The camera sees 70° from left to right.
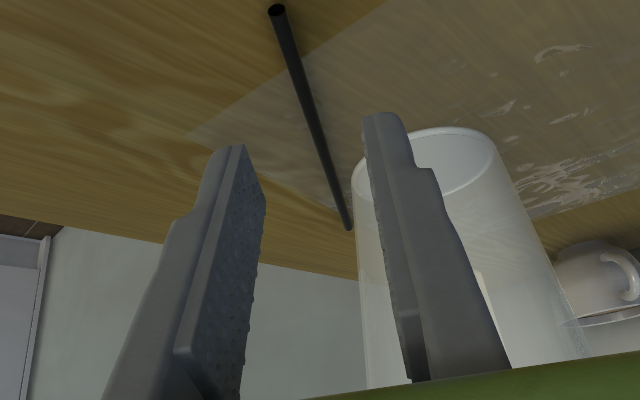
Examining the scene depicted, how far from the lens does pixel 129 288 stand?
49.85 inches

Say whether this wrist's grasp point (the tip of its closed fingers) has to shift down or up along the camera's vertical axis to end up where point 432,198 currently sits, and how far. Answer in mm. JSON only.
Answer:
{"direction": "down", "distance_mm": 18}

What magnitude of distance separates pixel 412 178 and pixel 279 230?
0.211 m

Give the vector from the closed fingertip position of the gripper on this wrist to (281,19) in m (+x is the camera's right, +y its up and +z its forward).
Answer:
(-0.009, 0.037, -0.003)

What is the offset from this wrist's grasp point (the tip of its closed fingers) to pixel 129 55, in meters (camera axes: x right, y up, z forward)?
(-0.062, 0.030, 0.009)

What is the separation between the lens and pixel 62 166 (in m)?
0.206

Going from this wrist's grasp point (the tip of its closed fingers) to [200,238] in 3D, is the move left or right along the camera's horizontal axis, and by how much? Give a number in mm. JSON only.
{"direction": "left", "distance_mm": 22}

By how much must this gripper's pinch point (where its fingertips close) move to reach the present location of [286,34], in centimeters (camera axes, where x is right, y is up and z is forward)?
(-0.8, 3.5, 0.2)

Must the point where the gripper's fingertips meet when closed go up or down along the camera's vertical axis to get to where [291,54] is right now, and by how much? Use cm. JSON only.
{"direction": "up", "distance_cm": 3.1}

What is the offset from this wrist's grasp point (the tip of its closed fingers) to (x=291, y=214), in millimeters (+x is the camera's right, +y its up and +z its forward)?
(-15, -28, 136)

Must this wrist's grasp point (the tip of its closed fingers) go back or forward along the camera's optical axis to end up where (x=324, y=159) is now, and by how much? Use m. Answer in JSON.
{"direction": "forward", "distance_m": 0.073}

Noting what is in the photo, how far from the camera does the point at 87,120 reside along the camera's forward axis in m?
0.181

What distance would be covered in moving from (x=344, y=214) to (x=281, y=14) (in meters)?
0.153

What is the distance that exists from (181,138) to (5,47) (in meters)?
0.070

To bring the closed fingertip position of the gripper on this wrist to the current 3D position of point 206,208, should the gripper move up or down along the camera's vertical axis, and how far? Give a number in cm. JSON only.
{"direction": "down", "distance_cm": 2.1}

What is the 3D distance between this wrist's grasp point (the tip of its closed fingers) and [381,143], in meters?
0.039

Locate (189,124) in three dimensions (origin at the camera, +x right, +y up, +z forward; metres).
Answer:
(-0.055, 0.032, 0.191)

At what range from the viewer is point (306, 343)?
0.732m

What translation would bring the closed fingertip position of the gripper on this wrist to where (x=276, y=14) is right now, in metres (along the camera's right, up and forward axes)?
(-0.011, 0.041, 0.001)

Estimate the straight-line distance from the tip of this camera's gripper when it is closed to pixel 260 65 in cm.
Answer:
4.1
